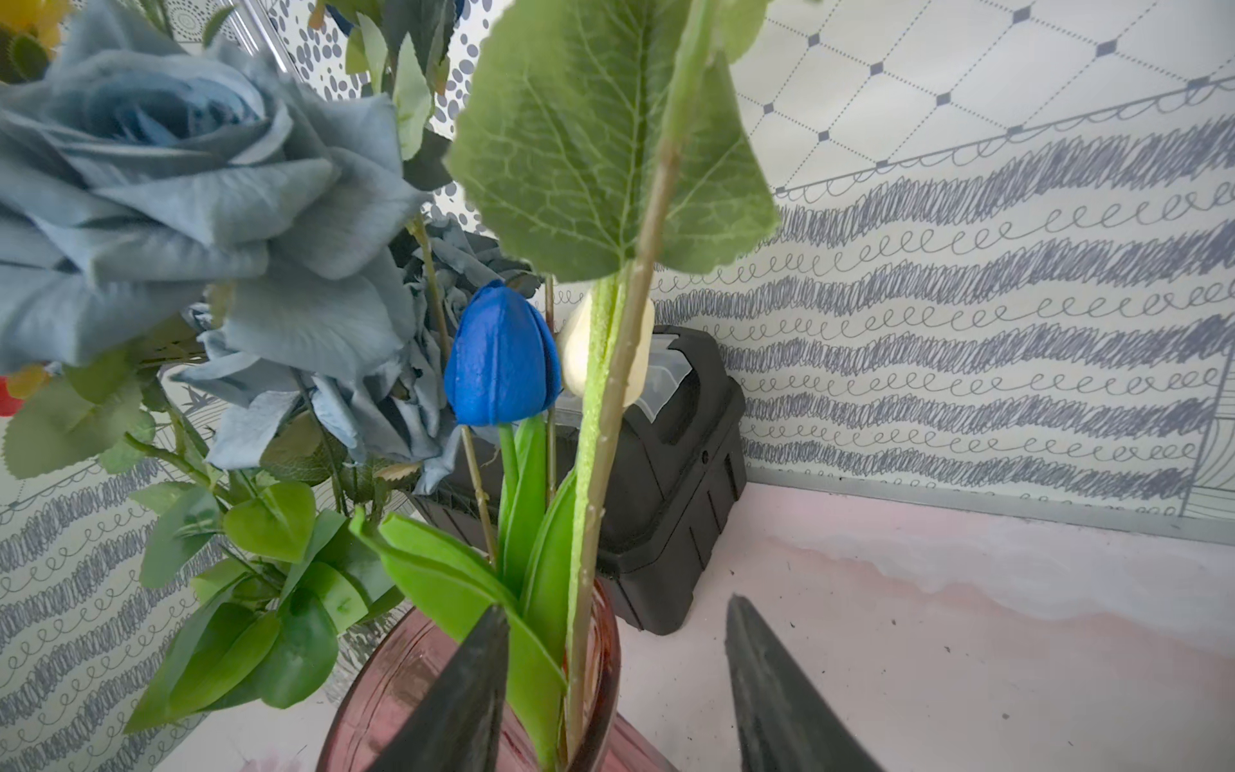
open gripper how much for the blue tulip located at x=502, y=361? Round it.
3 cm
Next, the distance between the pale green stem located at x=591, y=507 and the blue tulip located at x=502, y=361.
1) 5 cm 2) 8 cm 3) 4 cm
1
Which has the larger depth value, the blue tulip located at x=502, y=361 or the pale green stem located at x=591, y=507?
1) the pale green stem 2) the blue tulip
2
